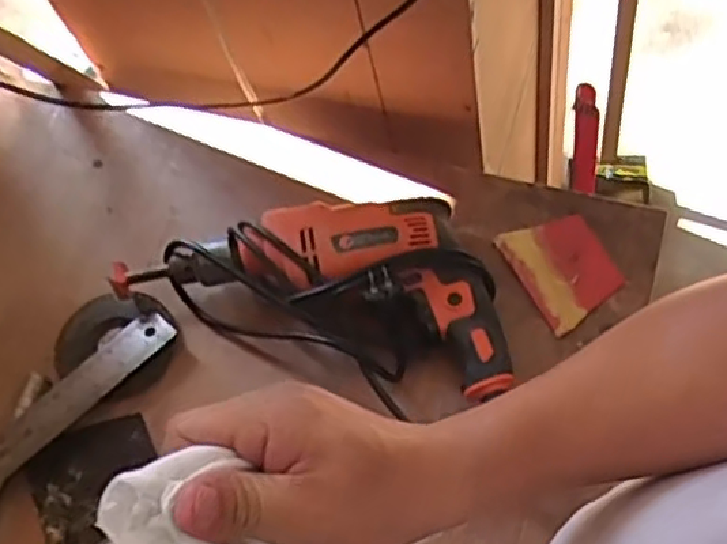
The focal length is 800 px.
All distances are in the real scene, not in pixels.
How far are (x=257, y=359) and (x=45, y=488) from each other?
0.190 m

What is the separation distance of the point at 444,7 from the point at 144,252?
350 mm

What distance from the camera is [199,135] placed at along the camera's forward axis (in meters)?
0.853

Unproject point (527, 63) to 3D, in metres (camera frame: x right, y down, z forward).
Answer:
(0.215, -0.268, 1.038)

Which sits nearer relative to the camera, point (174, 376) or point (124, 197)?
point (174, 376)

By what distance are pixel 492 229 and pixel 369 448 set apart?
446 mm

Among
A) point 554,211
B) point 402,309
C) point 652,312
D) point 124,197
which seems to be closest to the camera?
point 652,312

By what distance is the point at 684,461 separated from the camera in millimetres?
361

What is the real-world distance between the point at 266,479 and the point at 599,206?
1.735ft

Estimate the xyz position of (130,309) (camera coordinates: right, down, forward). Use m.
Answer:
(-0.195, 0.036, 0.751)

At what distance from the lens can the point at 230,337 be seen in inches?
28.86

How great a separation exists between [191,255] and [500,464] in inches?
17.04

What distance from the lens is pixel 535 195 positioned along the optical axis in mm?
756

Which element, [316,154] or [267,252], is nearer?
[267,252]

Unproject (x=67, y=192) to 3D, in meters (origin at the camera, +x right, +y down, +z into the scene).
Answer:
(-0.272, -0.071, 0.849)

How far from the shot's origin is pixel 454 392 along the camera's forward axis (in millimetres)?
645

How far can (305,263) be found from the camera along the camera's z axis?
0.692 meters

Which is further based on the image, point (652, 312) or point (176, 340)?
point (176, 340)

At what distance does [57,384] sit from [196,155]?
0.260 metres

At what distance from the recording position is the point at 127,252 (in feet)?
2.625

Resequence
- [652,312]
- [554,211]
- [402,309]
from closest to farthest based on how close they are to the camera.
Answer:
[652,312] < [402,309] < [554,211]

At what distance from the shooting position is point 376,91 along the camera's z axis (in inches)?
31.81

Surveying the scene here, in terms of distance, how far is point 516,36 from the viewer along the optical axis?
39.29 inches
